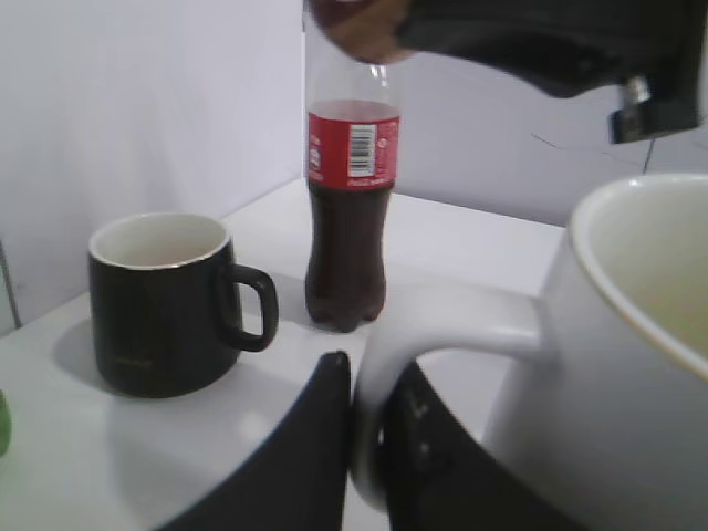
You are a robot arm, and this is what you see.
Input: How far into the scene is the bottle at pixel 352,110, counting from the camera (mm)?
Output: 343 millimetres
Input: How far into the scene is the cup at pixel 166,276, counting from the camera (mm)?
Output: 301 millimetres
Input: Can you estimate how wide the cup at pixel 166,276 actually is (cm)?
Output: 10.5 centimetres
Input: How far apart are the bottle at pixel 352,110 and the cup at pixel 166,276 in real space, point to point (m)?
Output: 0.151 metres
